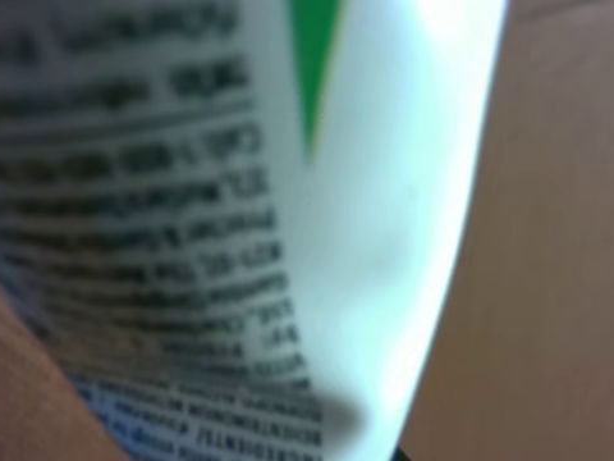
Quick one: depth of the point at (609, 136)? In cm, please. about 19.3 cm
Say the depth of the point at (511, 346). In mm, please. about 295 mm
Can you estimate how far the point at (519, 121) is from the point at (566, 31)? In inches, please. about 1.5 in
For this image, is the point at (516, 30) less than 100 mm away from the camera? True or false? false
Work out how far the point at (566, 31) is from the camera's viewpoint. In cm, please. about 16.5 cm
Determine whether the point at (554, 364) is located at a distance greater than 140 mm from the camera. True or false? true
